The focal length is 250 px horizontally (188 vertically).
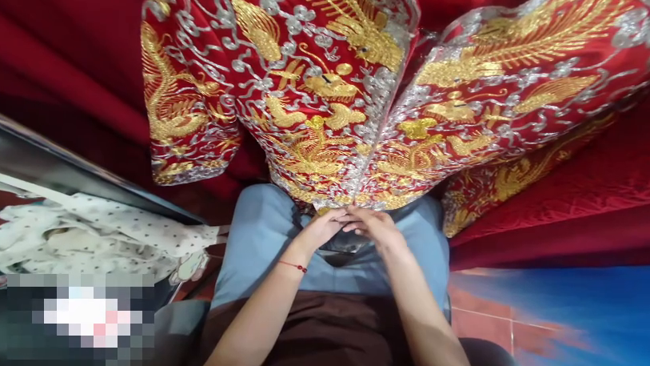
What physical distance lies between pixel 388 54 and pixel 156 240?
470 mm

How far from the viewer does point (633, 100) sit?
205 millimetres

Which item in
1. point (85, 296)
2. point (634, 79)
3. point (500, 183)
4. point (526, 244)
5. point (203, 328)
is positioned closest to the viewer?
point (634, 79)

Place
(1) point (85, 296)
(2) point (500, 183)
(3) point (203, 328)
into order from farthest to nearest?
(1) point (85, 296), (3) point (203, 328), (2) point (500, 183)

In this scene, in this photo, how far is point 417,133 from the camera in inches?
11.61

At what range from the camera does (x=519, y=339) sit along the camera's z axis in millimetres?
907

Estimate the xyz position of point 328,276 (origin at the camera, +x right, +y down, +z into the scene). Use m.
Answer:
(0.008, 0.217, 0.460)

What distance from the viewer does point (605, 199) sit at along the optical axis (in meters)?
0.208

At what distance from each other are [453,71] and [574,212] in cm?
22.4

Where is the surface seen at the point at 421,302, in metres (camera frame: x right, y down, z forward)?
(0.130, 0.210, 0.344)

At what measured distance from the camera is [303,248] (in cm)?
46.4

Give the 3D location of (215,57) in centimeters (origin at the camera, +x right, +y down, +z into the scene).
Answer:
(-9.6, -14.8, 22.0)

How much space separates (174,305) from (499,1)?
23.61 inches

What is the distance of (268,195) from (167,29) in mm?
413

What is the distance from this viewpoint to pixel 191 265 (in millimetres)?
560

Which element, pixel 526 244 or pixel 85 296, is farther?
pixel 85 296

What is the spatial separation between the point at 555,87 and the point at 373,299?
0.446 meters

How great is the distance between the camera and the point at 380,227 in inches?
15.42

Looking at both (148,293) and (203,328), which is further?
(148,293)

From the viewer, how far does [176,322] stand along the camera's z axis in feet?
1.344

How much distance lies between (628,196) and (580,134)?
0.368 feet

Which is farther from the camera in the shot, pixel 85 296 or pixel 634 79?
pixel 85 296

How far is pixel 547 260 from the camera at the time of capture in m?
0.345
